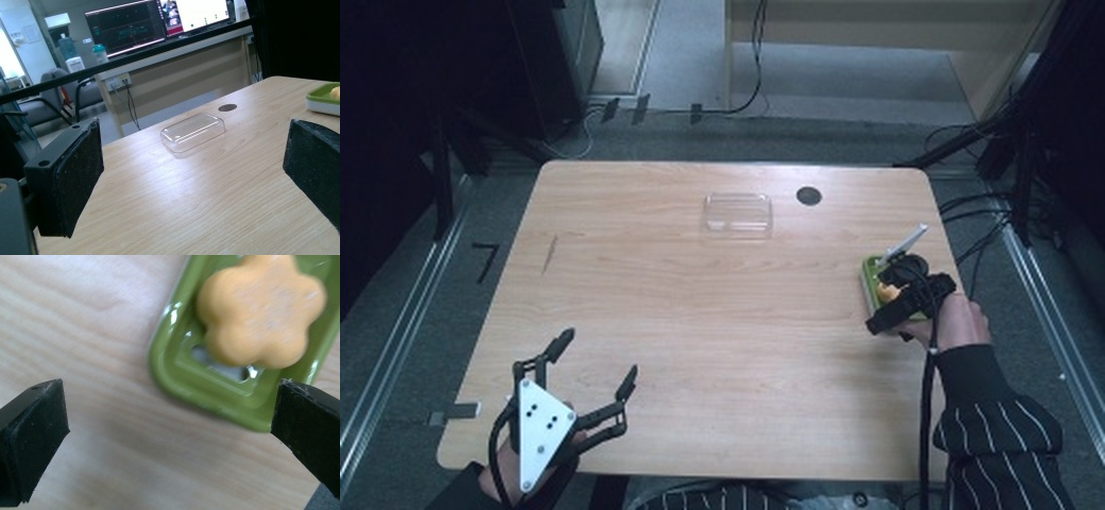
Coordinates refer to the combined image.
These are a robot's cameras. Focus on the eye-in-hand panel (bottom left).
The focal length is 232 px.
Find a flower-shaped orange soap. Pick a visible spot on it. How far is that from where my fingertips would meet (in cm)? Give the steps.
Where the fingertips would meet: at (175, 395), depth: about 11.2 cm
Flower-shaped orange soap: at (261, 308), depth: about 11.5 cm
Forward = object depth - fingertip depth = 11.5 - 11.2 = 0.3 cm
Right of the fingertips: about 4.4 cm
Down from the fingertips: about -4.3 cm
Total distance = sqrt(forward^2 + right^2 + down^2) = sqrt(0.3^2 + 4.4^2 + (-4.3)^2) = 6.2 cm
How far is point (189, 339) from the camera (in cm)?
14.8
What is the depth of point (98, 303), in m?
0.147
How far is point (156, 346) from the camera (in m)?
0.115
